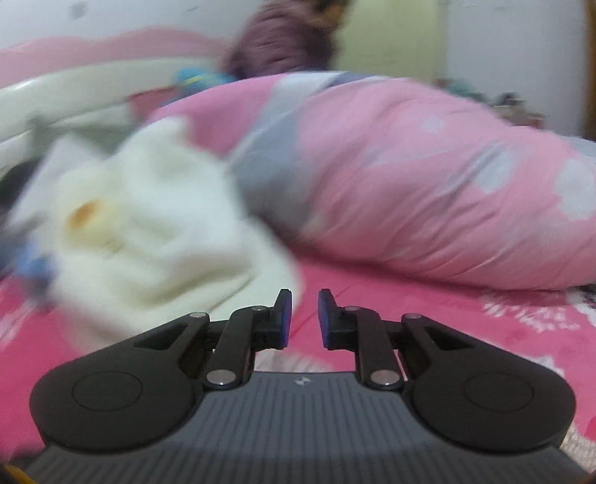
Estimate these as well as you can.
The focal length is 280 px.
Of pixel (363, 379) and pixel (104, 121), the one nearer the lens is pixel (363, 379).
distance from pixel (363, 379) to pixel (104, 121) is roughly 47 inches
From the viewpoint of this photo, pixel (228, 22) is 49 inches away.
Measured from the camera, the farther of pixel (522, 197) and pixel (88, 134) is pixel (88, 134).
